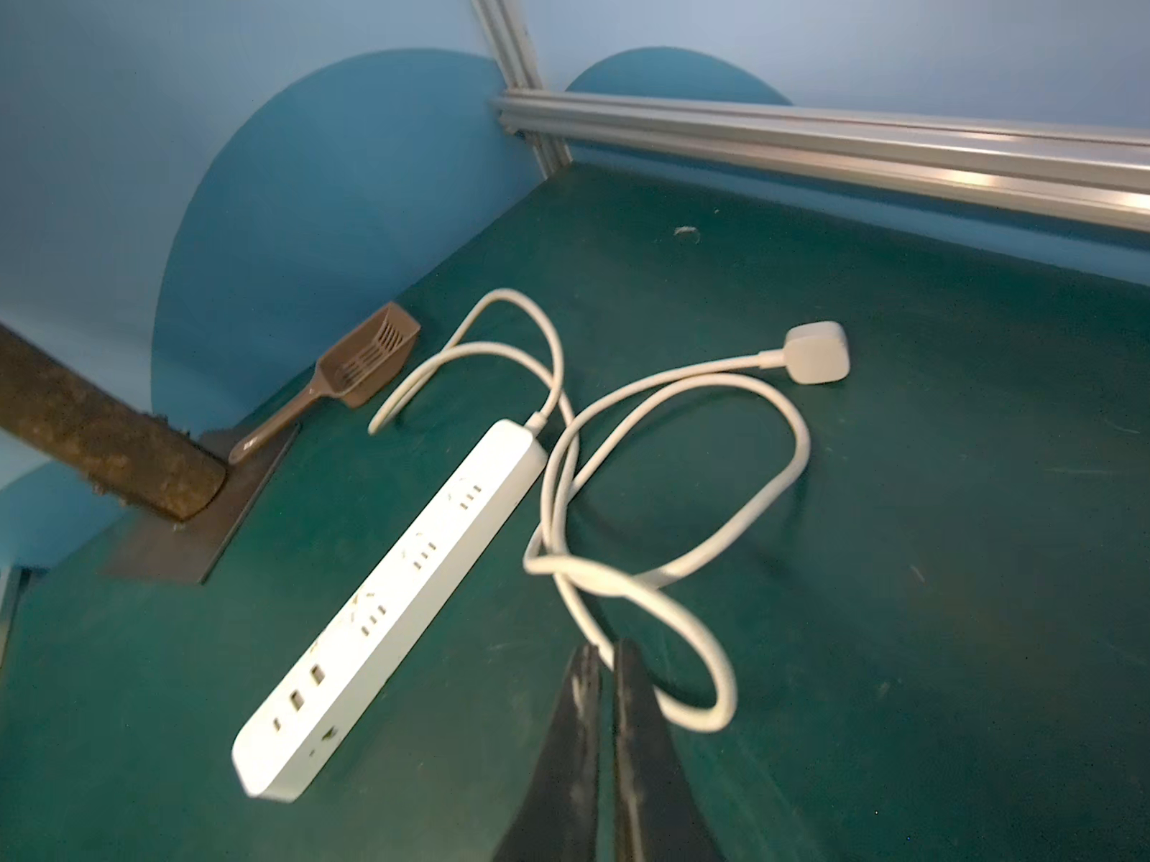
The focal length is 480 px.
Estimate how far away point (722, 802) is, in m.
0.201
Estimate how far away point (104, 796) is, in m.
0.295
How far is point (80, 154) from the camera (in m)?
0.410
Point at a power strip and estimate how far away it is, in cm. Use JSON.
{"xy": [292, 734], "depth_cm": 25.6}
